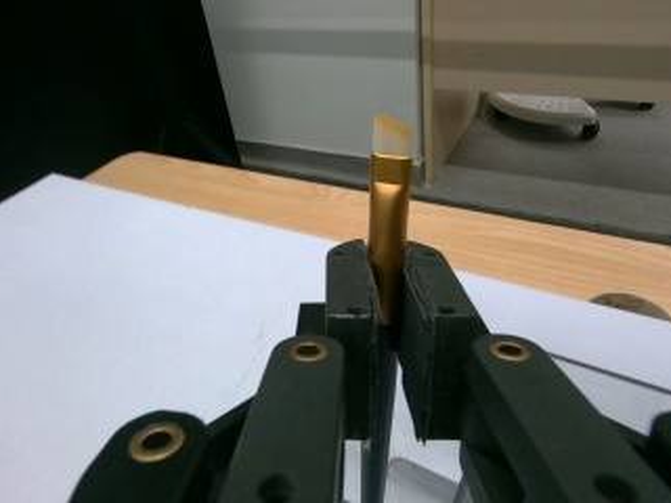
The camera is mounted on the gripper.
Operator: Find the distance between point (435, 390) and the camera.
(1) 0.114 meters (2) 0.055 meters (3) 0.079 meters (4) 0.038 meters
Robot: 3
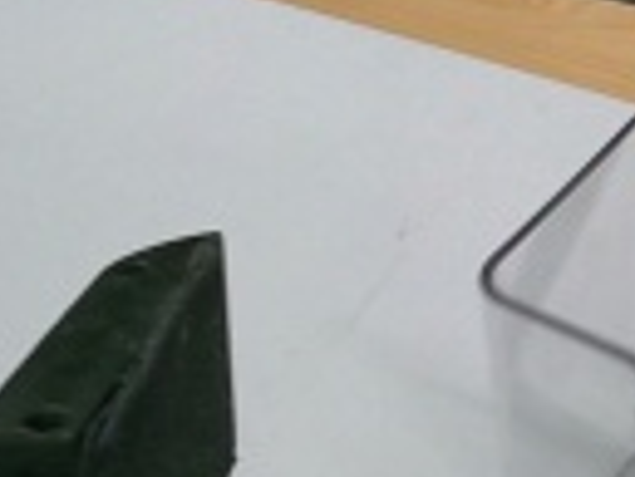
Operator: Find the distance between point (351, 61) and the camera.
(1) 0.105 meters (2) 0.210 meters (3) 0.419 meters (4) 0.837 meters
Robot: 3
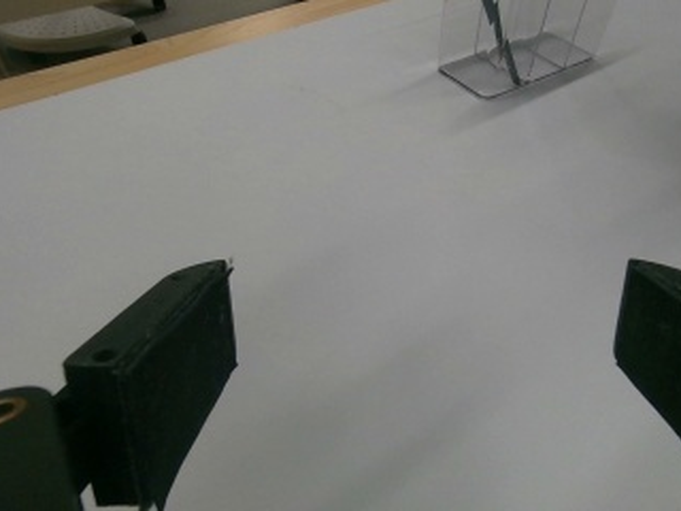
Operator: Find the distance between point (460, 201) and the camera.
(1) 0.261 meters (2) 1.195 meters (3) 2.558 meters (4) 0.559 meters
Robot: 1
